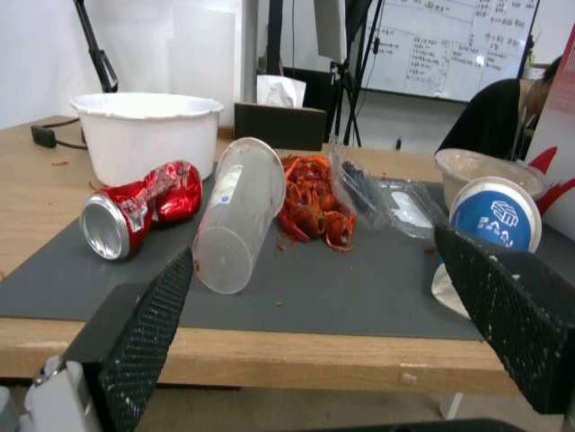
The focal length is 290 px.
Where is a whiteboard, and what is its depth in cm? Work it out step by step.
Position in the image: (443, 45)
Endpoints: (377, 51), (523, 51)
Apparent span = 523 - 377 = 146 px
True span ≈ 127.5 cm
Depth = focal length × true span / apparent span = 290 × 127.5 / 146 = 253.3 cm
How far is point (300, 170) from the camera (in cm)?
52.4
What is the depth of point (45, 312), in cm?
24.2
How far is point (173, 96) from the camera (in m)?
0.591
